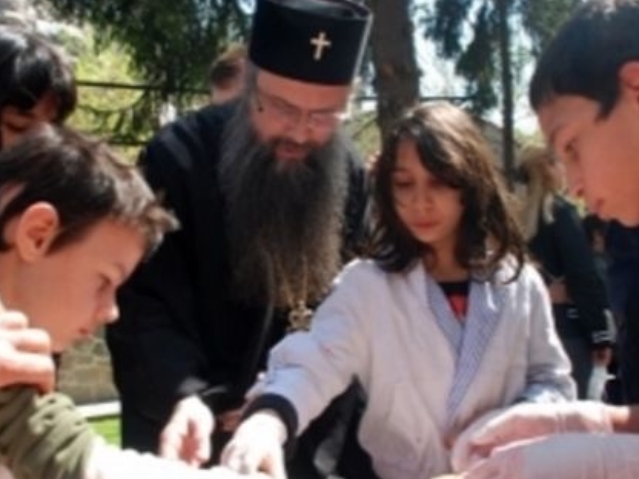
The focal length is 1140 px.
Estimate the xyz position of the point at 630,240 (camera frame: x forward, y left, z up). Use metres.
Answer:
(2.89, -0.79, 0.00)

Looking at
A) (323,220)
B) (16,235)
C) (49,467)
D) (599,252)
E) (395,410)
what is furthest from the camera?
(599,252)

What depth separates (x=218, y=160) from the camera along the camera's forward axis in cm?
306

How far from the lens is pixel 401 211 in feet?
8.97

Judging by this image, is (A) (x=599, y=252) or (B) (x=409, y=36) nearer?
(A) (x=599, y=252)

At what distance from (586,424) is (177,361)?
40.9 inches

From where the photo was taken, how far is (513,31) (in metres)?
9.69

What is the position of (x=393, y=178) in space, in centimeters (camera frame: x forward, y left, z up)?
(280, -18, 15)

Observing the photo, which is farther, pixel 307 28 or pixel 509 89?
pixel 509 89

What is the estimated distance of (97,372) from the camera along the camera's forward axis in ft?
41.1

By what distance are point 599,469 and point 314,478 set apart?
3.56ft

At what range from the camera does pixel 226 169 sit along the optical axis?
9.91 feet

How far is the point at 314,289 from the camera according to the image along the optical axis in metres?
3.02

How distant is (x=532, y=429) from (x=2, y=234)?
0.97 metres

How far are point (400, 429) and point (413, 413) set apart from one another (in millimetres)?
47

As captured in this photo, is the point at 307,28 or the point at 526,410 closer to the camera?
the point at 526,410

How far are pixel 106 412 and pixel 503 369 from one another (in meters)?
8.78

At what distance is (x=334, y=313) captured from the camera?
8.65 feet

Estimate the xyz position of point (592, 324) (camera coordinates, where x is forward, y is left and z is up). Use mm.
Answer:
(5402, -1297, -405)

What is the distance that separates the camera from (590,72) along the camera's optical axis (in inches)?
72.3

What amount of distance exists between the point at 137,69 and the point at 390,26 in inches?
88.6

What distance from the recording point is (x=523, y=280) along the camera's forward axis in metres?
2.72

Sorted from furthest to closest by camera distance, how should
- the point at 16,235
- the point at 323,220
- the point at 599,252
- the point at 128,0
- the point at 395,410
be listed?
1. the point at 128,0
2. the point at 599,252
3. the point at 323,220
4. the point at 395,410
5. the point at 16,235
